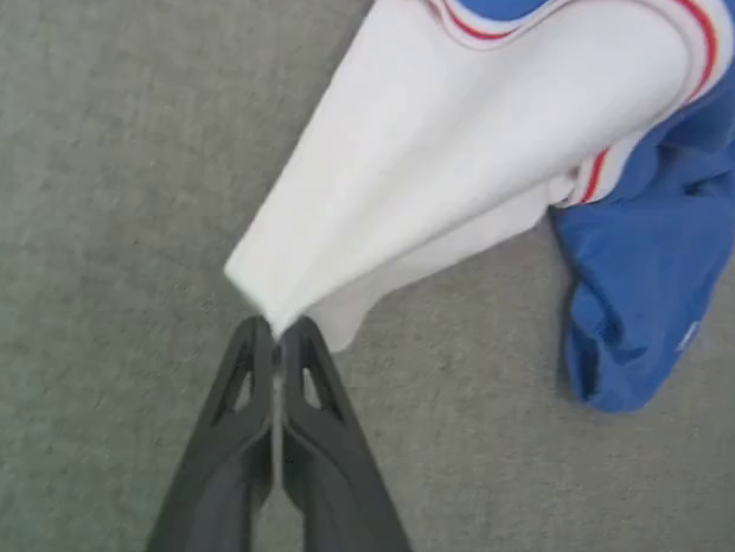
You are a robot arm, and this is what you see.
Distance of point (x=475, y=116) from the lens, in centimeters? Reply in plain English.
Looking through the camera, point (x=475, y=116) is about 15.5 centimeters away.
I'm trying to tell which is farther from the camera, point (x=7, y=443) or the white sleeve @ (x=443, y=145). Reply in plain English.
Of point (x=7, y=443) and the white sleeve @ (x=443, y=145), the one farther from the camera is the white sleeve @ (x=443, y=145).
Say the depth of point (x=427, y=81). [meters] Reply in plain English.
From where the picture was taken, point (x=427, y=81) is about 0.161 meters away.
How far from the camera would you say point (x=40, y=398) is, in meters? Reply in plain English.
From the viewpoint of this photo, point (x=40, y=398) is 0.110 meters away.
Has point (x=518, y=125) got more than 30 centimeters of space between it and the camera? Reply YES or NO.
NO
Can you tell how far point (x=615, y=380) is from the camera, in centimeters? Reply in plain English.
From where the picture was taken, point (x=615, y=380) is about 21.9 centimeters away.
